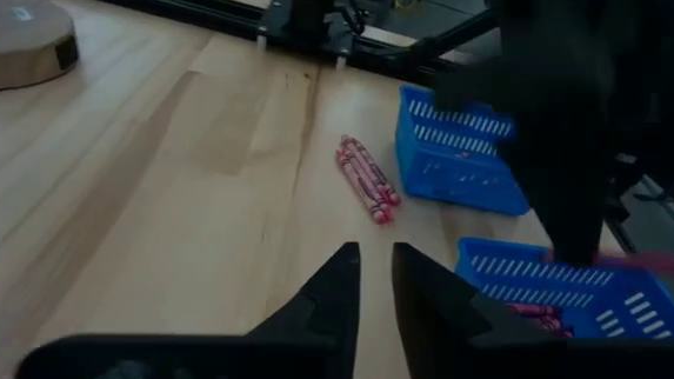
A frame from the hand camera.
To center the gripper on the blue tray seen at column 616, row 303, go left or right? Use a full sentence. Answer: To reach the blue tray seen at column 616, row 303, the hand has to go right.
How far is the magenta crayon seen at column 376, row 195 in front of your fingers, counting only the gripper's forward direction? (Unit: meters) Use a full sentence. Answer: Counting only the direction the gripper points, the magenta crayon seen at column 376, row 195 is ahead of the jaw tips by 0.21 m.
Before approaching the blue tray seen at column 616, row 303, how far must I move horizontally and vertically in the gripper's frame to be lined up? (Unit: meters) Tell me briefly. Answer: The gripper should go 0.19 m right and 0.12 m down.
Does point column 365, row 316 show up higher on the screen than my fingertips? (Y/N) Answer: N.
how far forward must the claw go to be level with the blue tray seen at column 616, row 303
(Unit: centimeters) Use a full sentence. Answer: For the fingertips to be even with the blue tray seen at column 616, row 303, the arm must advance 14 cm.
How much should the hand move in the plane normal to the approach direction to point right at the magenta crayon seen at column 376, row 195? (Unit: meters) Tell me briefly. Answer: Shift 0.02 m right and 0.06 m down.
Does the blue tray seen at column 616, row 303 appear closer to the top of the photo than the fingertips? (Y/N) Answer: N.
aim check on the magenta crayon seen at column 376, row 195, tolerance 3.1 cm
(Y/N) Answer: N.
